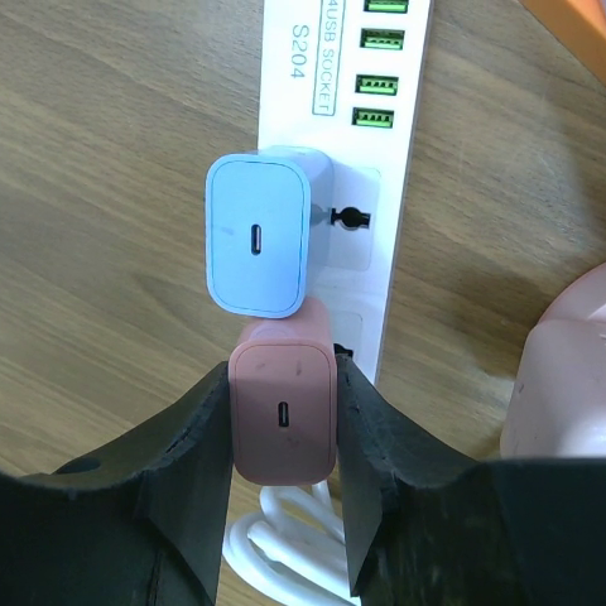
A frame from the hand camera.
Q: Relative to where the pink charger plug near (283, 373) is in the frame, is the white power strip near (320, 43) up or down?
A: up
Q: Is the width of the pink charger plug small enough for fingers that open to 10 mm?
A: no
Q: To get to the white power strip, does the blue charger need to travel up or down in the frame?
A: up
